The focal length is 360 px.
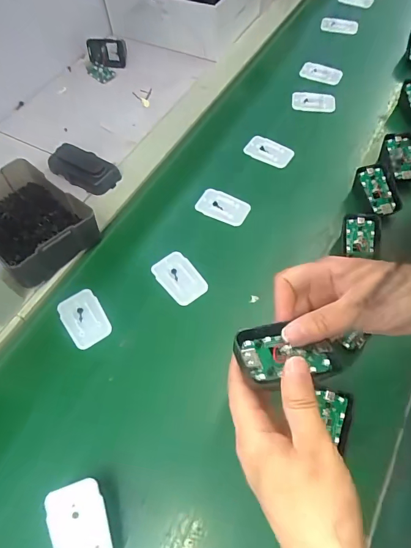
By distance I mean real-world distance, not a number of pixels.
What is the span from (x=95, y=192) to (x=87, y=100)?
20.1cm

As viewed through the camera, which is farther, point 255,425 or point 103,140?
point 103,140

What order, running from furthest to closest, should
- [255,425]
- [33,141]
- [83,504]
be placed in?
1. [33,141]
2. [83,504]
3. [255,425]

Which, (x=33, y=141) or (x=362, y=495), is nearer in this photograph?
(x=362, y=495)

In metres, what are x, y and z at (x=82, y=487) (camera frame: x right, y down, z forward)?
(-0.103, 0.179, 0.302)

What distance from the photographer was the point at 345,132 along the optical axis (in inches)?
23.31

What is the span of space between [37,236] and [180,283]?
191 millimetres

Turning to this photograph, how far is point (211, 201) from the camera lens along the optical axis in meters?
0.496

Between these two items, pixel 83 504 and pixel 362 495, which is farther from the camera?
pixel 362 495

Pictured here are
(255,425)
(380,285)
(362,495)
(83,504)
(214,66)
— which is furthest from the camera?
(214,66)

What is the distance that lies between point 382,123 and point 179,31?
386mm

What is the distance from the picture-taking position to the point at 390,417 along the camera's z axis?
421mm

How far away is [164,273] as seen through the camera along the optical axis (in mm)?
439

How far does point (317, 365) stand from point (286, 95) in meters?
0.507

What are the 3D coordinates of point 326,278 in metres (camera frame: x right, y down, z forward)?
(0.089, 0.003, 0.265)

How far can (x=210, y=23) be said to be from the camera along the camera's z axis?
24.30 inches

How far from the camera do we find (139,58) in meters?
0.663

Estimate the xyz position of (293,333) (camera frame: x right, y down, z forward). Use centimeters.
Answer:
(6.1, 4.1, 24.9)

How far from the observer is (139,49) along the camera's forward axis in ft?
2.228

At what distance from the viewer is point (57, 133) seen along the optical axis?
0.572m

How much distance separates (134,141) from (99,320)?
28.9cm

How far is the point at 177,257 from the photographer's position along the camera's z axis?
0.448 m

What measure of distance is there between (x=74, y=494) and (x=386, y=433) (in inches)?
13.39
